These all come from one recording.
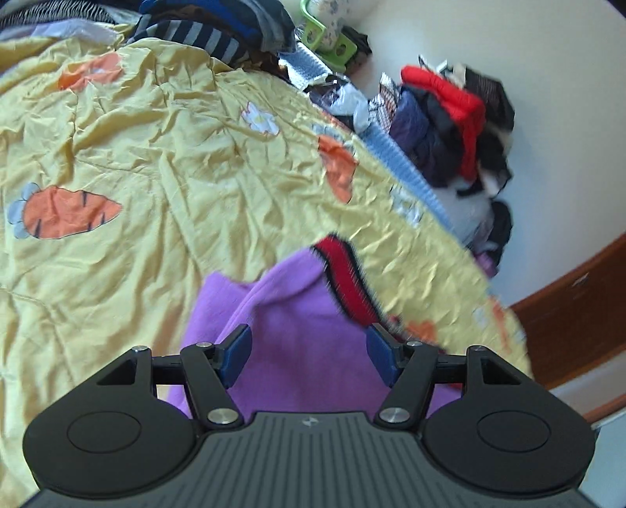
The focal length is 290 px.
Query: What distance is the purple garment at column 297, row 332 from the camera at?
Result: 21 centimetres.
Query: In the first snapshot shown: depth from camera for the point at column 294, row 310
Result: 22 centimetres.
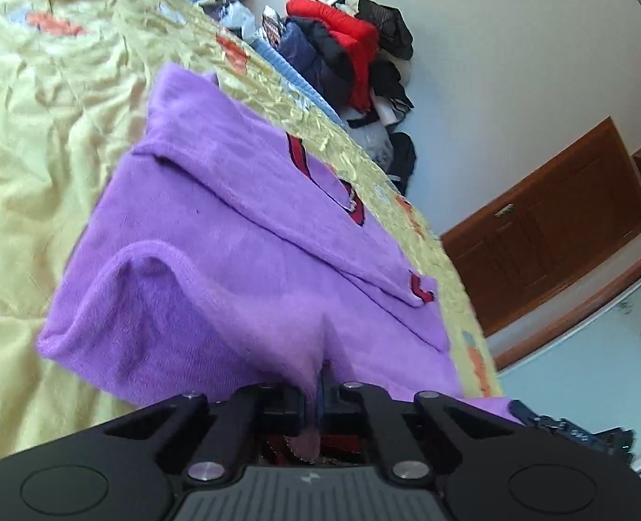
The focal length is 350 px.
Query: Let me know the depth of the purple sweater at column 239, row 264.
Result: 23 centimetres.
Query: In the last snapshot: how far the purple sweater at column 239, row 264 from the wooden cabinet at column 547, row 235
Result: 255 centimetres.
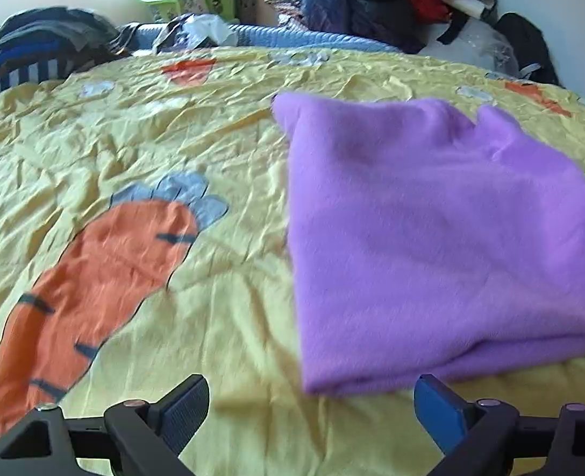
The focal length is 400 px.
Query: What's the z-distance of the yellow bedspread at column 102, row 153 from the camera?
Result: 35 centimetres.
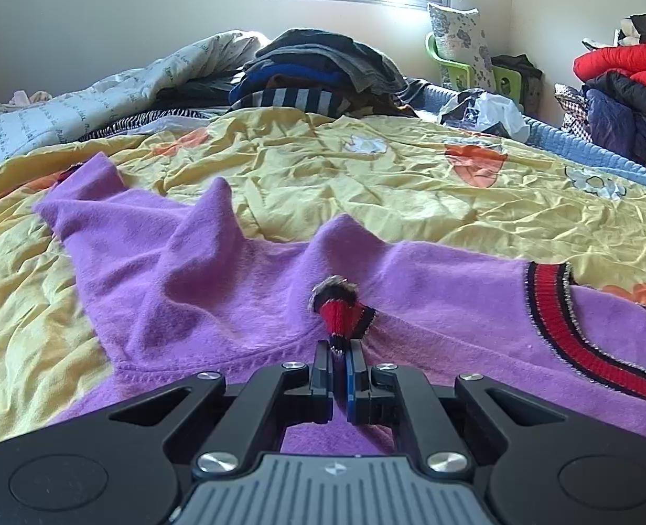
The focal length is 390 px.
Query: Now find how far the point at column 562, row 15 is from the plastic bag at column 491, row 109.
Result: 197 centimetres.
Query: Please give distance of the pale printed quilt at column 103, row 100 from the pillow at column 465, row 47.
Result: 177 centimetres.
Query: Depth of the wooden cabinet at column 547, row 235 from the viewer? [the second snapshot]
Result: 213 centimetres.
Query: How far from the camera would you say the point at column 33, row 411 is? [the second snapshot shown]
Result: 8 centimetres.
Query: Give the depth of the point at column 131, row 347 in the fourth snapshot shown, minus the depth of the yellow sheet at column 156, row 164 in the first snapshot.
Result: -4 centimetres.
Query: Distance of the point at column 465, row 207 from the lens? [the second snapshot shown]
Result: 225 centimetres.
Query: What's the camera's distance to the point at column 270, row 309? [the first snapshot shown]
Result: 20 centimetres.
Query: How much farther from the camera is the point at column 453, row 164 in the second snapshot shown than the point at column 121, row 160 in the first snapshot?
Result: 195 centimetres.
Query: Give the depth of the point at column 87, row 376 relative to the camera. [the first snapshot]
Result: 13 centimetres.
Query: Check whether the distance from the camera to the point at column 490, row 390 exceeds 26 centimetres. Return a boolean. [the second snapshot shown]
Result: True
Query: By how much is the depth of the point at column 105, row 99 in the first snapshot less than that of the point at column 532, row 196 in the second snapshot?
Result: 185 centimetres.
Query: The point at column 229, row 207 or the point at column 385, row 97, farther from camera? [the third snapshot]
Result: The point at column 385, row 97.
